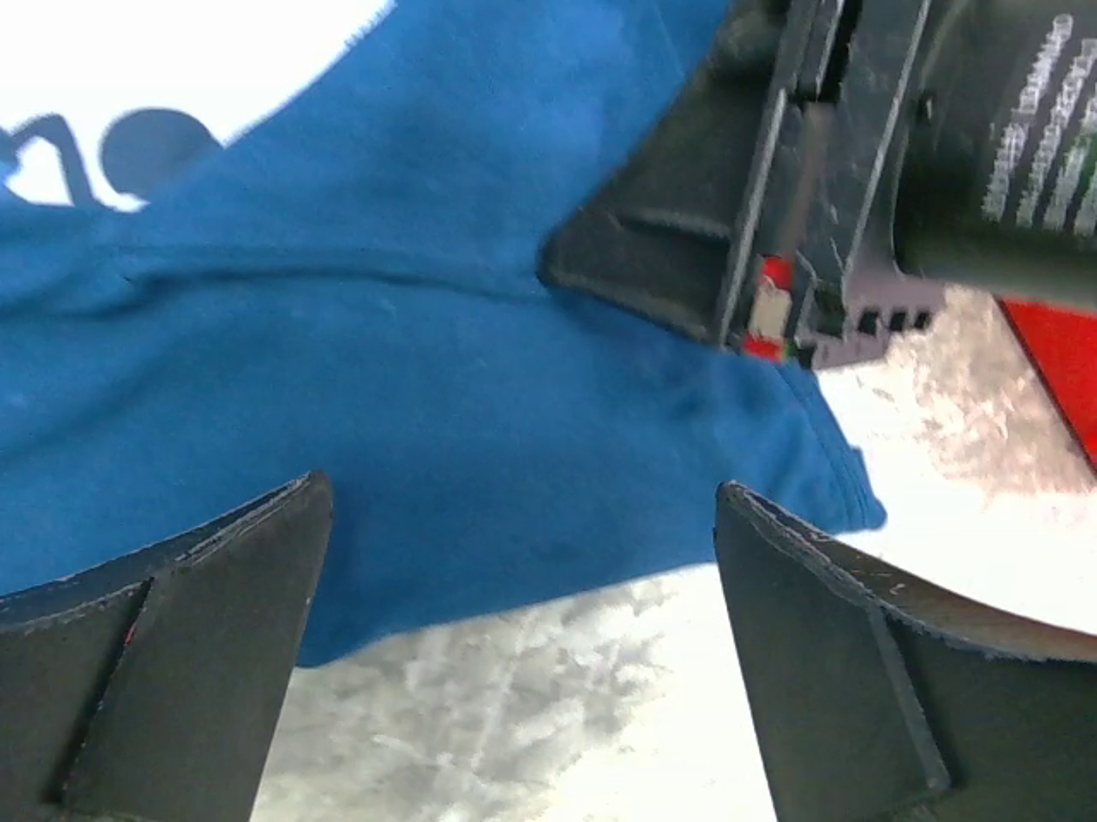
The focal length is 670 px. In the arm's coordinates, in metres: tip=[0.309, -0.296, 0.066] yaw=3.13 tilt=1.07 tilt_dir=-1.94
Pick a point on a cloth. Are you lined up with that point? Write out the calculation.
Cloth: at (311, 295)
Where the gripper would land, going straight down: (439, 489)
Error right in the picture: about -0.038 m
Error up in the picture: about 0.051 m
Picture right, in the arm's axes = (cos(yaw), sin(yaw)) = (cos(3.13), sin(3.13)) = (-1.000, 0.012)
Picture up, in the arm's axes = (-sin(yaw), cos(yaw)) = (-0.012, -1.000)
Move = error right * picture right + error up * picture up = -0.038 * (-1.000, 0.012) + 0.051 * (-0.012, -1.000) = (0.037, -0.051) m
Target = tip + move = (0.309, -0.296) + (0.037, -0.051) = (0.346, -0.347) m
Length of the move = sqrt(0.037^2 + (-0.051)^2) = 0.063 m
Lined up (within 0.02 m)? 0.063 >= 0.02, so no
